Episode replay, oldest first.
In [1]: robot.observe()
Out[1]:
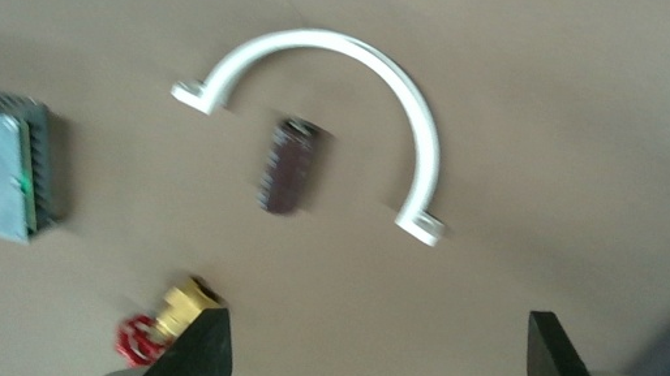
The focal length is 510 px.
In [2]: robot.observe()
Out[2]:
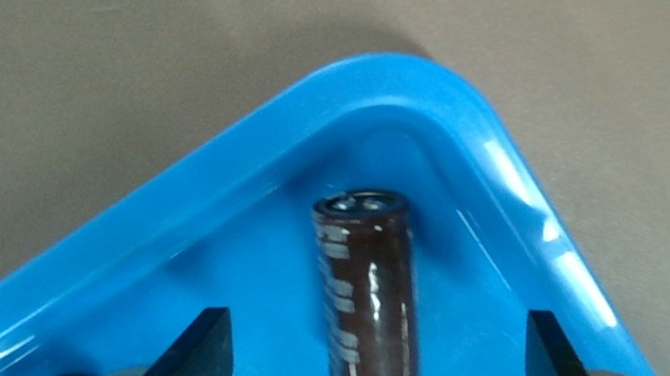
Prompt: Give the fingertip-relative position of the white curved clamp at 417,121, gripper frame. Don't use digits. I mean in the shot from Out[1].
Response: One inch right, three inches up and six inches forward

